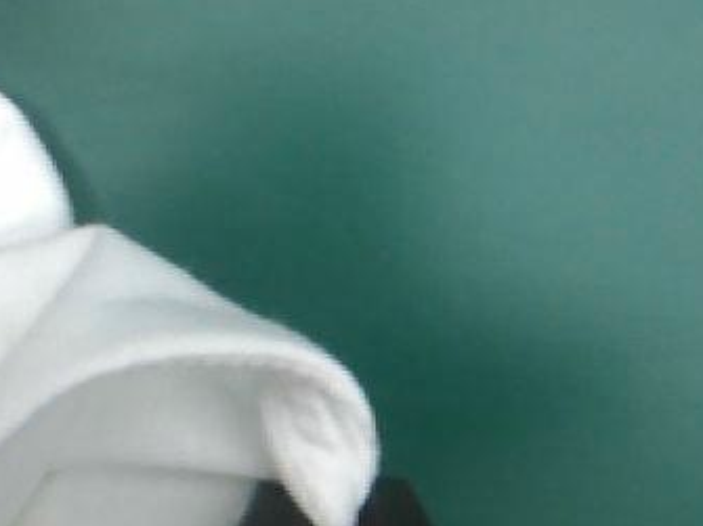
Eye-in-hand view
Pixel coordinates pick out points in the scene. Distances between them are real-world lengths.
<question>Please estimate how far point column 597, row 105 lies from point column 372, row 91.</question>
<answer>Approximately 1.4 in</answer>
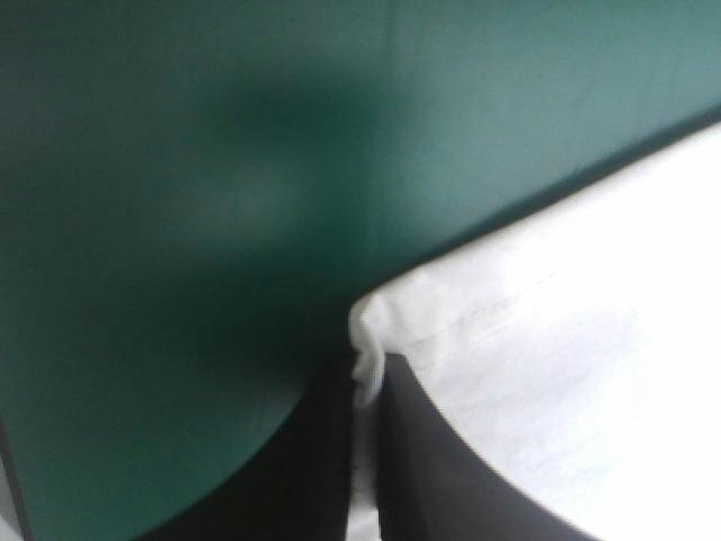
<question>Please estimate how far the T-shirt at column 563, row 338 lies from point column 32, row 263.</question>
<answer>Approximately 4.3 in</answer>
